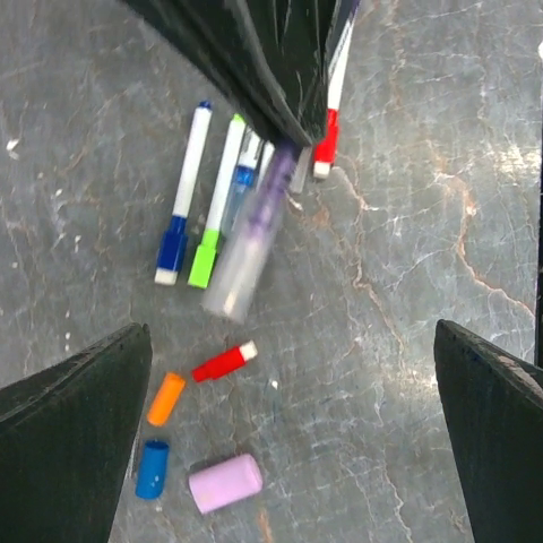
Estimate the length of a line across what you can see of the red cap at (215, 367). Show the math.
Real size ≈ 4.2 cm
Edges: (193, 379), (255, 348)
Size in pixels = √((255 - 193)² + (379 - 348)²) = 69 px
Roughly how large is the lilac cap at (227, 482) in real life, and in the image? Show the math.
Real size ≈ 4.1 cm
Edges: (194, 496), (259, 470)
Size in pixels = √((259 - 194)² + (496 - 470)²) = 70 px
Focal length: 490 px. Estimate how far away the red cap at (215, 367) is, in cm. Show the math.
Distance = focal length × real size / size in pixels = 490 × 4.2 / 69 = 29.8 cm
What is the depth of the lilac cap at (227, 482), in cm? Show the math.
Distance = focal length × real size / size in pixels = 490 × 4.1 / 70 = 28.7 cm
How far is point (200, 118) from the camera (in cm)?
29.4
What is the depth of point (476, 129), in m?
0.30
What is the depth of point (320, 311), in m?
0.30
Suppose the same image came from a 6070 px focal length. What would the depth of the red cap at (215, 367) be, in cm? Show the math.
Distance = focal length × real size / size in pixels = 6070 × 4.2 / 69 = 369.5 cm
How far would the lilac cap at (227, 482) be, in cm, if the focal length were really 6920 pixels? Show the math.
Distance = focal length × real size / size in pixels = 6920 × 4.1 / 70 = 405.3 cm
